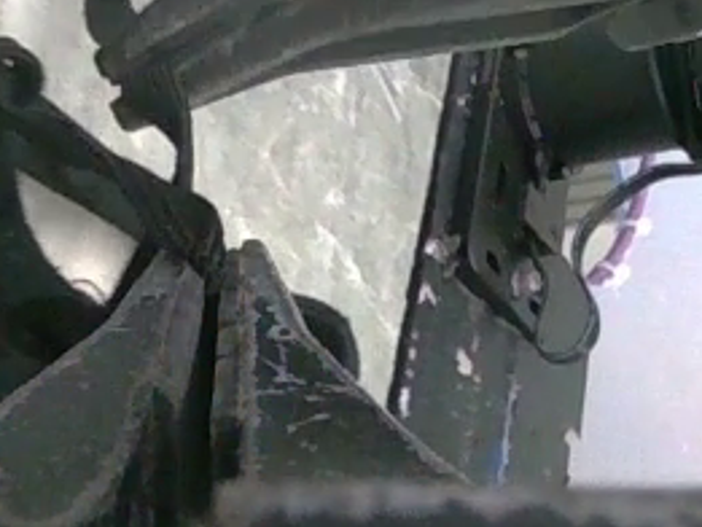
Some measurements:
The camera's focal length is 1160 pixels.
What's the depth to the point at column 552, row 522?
0.035 m

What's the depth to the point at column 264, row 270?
0.128 m

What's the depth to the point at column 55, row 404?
0.092 m

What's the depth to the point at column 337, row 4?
0.149 m

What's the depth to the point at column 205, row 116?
0.323 m

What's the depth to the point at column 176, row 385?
0.097 m

